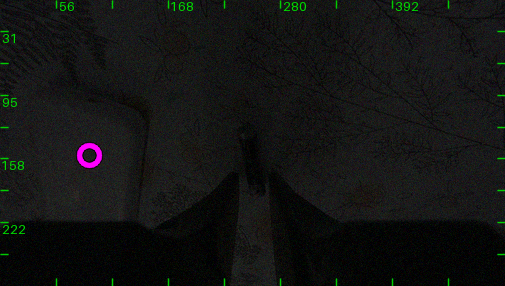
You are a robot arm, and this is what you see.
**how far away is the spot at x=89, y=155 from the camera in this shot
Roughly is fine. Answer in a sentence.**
Relative to the camera, the spot at x=89, y=155 sits at a depth of 0.13 metres.

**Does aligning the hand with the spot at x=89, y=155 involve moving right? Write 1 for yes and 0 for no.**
0

